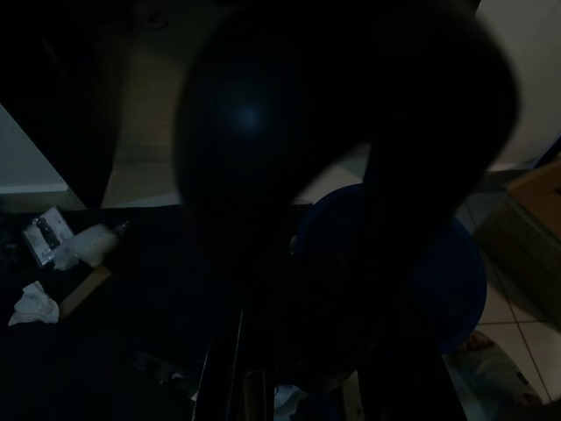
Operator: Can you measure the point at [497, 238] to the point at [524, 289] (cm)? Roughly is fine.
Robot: 13 centimeters
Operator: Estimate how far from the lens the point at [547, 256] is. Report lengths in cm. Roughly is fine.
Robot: 71 centimeters
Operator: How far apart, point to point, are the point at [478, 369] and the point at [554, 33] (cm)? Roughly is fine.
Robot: 62 centimeters
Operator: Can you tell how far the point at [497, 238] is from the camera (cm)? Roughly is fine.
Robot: 80 centimeters
